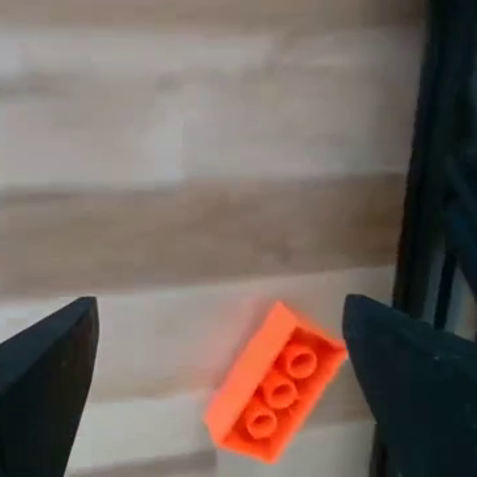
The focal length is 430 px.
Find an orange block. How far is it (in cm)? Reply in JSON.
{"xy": [284, 371], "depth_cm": 18.8}
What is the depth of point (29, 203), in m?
0.163
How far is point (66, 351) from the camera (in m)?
0.084
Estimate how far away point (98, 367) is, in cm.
18.9
